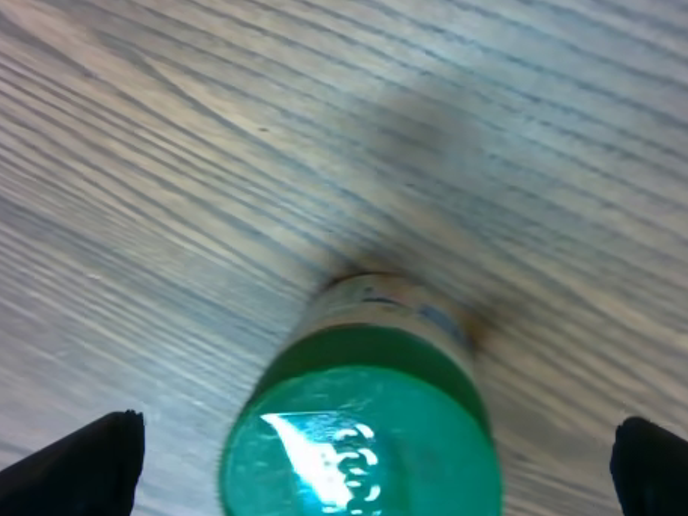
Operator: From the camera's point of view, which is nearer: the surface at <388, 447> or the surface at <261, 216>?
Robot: surface at <388, 447>
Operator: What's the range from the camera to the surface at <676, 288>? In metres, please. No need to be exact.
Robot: 0.17
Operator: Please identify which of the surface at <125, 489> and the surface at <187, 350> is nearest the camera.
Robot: surface at <125, 489>
